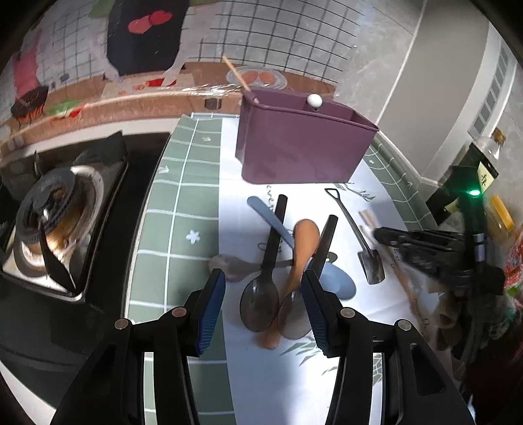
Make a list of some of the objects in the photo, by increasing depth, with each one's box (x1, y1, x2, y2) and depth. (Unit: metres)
gray spoon: [240, 195, 287, 332], 0.163 m
gray spoon: [208, 252, 337, 283], 0.181 m
blue spoon: [247, 196, 356, 300], 0.192 m
purple plastic bin: [235, 89, 379, 184], 0.211 m
wooden spoon: [261, 219, 320, 350], 0.212 m
small metal shovel: [325, 189, 385, 285], 0.218 m
white ball: [307, 94, 323, 109], 0.234 m

